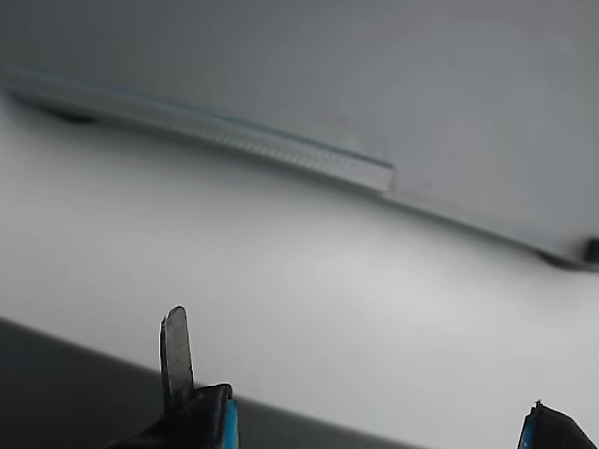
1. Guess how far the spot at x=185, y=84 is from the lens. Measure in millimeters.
roughly 222 mm
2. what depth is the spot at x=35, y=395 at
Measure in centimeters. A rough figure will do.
roughly 25 cm
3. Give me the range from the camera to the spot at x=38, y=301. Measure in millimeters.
roughly 256 mm
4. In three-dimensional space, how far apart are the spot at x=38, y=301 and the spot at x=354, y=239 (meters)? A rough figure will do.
roughly 0.11 m
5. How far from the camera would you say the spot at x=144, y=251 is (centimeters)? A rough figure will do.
roughly 26 cm
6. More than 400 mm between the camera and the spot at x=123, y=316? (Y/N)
N
